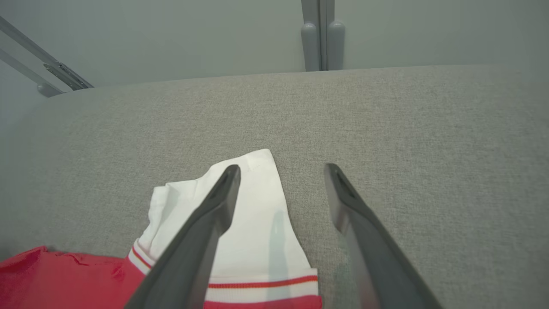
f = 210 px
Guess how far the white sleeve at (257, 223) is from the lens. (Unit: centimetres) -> It's 17.6 centimetres away.
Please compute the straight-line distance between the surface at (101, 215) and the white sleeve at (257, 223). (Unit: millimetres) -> Straight line: 180 millimetres.
